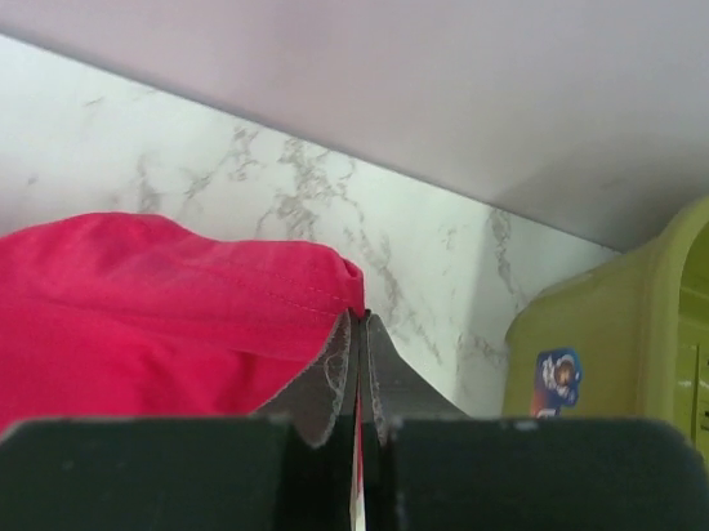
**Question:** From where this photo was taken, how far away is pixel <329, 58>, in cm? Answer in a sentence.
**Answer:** In this image, the depth of pixel <329, 58> is roughly 28.8 centimetres.

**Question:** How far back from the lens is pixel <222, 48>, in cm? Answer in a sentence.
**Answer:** Pixel <222, 48> has a depth from the camera of 30.4 centimetres.

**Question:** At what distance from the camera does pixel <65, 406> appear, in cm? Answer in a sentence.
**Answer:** Pixel <65, 406> has a depth from the camera of 26.5 centimetres.

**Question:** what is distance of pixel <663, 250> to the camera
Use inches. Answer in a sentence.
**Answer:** From the viewpoint of this photo, pixel <663, 250> is 8.7 inches away.

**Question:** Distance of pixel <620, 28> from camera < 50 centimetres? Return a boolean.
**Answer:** True

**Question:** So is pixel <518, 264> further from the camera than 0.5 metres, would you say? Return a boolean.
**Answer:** False

